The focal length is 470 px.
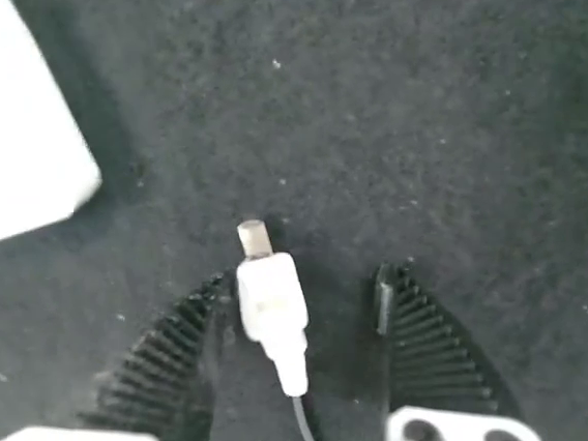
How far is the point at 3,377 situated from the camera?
13.1cm

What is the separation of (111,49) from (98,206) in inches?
1.43

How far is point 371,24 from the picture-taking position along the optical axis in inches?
3.87

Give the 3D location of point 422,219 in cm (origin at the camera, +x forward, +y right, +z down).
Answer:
(11.7, 3.2, 0.0)

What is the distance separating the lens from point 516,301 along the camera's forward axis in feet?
0.417

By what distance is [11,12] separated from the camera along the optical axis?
94 millimetres

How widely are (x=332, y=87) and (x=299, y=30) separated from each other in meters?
0.014

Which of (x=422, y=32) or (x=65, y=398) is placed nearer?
(x=422, y=32)

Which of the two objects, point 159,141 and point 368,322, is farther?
point 368,322

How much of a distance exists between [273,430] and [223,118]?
0.095m

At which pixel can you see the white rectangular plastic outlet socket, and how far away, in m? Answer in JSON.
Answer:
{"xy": [9, 156], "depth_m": 0.102}

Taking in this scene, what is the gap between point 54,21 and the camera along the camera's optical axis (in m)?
0.096

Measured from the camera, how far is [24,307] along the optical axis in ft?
0.401

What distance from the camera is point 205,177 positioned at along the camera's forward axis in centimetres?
11.0

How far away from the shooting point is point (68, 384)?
13.3cm

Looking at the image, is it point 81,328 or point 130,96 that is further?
point 81,328

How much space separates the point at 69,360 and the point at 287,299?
0.217 feet

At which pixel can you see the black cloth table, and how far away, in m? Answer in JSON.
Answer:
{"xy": [454, 105], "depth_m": 0.106}

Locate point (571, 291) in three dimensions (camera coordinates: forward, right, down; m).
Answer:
(0.127, 0.074, 0.019)

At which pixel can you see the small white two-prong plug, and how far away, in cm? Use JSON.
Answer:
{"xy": [269, 304], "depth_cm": 11.1}
